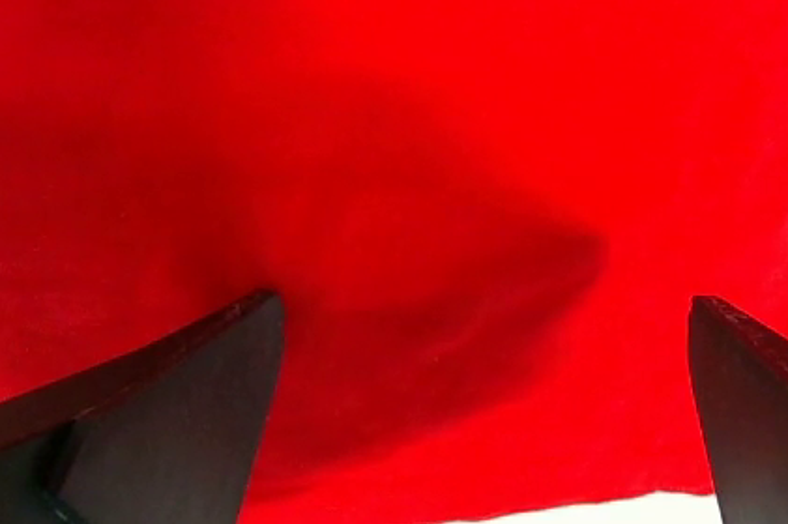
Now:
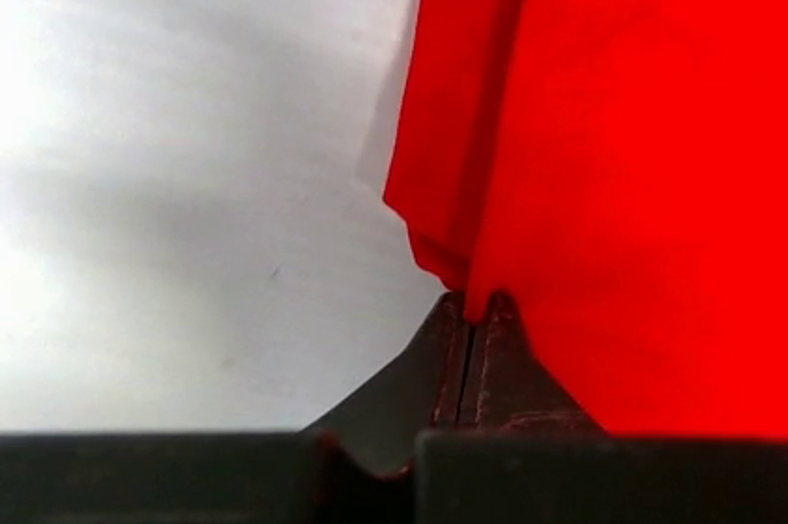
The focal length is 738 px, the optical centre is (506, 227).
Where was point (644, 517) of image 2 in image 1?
on the gripper
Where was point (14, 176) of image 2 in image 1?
out of view
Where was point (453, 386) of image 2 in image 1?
on the gripper
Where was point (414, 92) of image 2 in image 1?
out of view
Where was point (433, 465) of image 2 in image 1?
on the gripper
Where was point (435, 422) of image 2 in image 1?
on the gripper
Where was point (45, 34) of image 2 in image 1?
out of view
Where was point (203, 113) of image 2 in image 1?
out of view
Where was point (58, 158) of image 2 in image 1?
out of view
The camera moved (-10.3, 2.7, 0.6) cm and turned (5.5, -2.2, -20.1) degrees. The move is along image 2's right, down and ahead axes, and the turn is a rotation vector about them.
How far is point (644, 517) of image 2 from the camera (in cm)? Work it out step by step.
In image 1: it moves with the camera, so can't triangulate
Estimated depth ≈ 3.2 cm
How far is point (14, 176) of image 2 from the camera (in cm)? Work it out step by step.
In image 1: out of view, so can't triangulate
Estimated depth ≈ 12.4 cm
